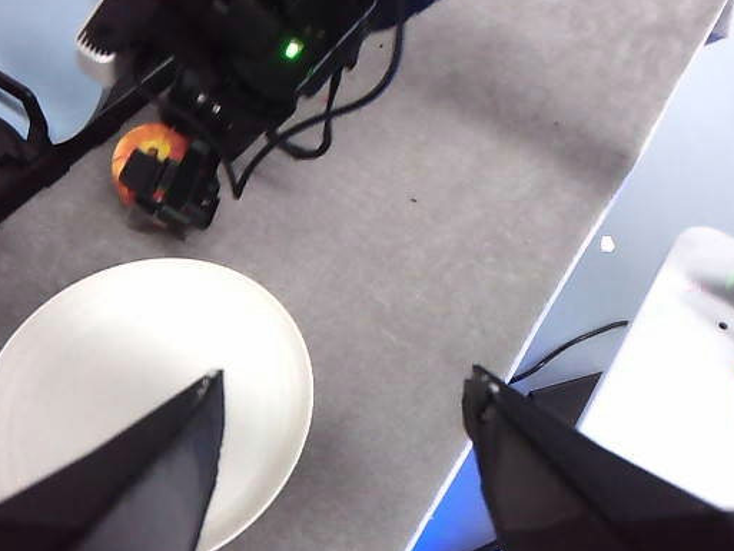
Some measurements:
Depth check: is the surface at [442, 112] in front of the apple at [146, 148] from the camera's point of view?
No.

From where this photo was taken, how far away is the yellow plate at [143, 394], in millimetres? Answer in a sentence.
The yellow plate at [143, 394] lies at roughly 422 mm from the camera.

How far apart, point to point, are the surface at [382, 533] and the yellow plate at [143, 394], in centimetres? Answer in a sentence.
The surface at [382, 533] and the yellow plate at [143, 394] are 17.5 cm apart.

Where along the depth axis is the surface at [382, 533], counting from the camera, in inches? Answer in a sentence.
Along the camera's viewing axis, the surface at [382, 533] is 15.2 in out.

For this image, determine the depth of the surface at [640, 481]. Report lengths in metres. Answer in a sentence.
Along the camera's viewing axis, the surface at [640, 481] is 0.088 m out.

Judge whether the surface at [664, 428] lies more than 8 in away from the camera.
Yes.

